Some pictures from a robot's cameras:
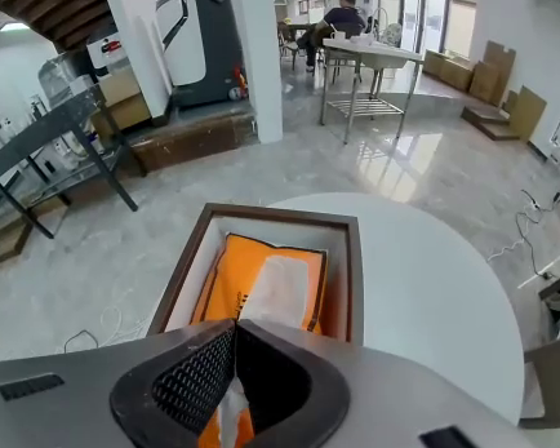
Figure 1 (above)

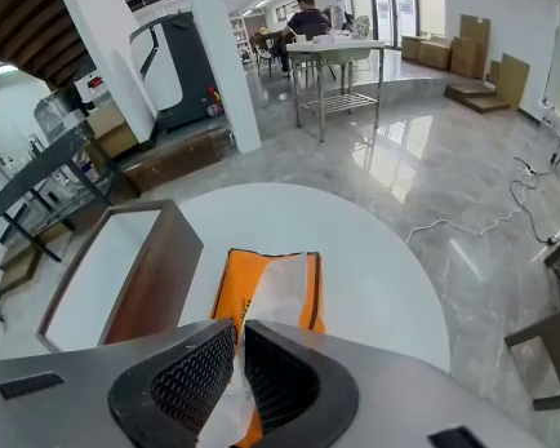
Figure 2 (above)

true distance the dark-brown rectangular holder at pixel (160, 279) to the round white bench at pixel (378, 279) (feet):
0.8
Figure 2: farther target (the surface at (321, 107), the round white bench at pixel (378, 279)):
surface at (321, 107)
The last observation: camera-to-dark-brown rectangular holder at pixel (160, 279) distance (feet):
0.6
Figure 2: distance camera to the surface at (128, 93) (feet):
3.8
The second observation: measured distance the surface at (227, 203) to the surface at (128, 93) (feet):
6.0
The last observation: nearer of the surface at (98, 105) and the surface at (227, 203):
surface at (227, 203)
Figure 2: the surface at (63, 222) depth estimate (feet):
4.1
